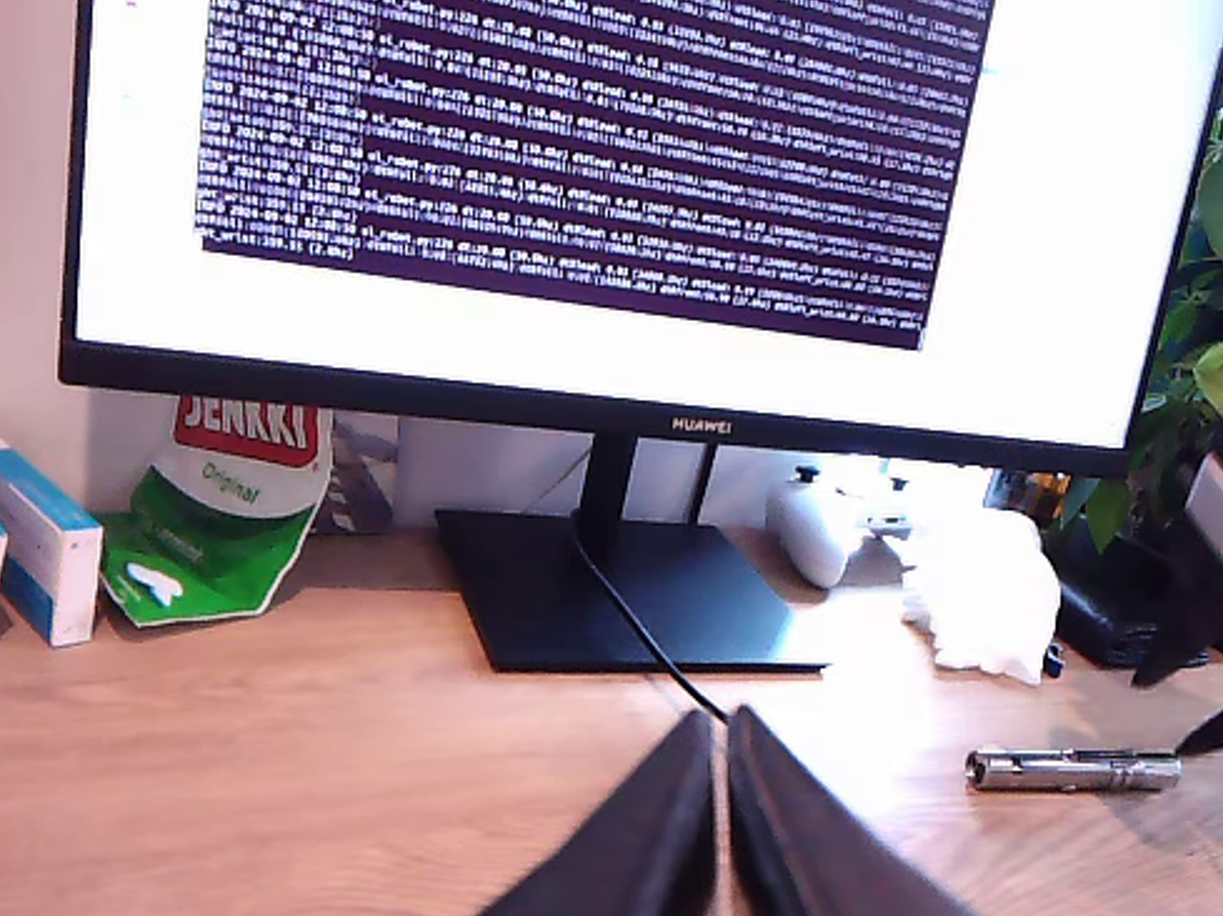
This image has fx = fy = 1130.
the white tissue seen at [981, 581] depth (from camera): 0.67 m
the white tissue seen at [981, 581] span across: 0.09 m
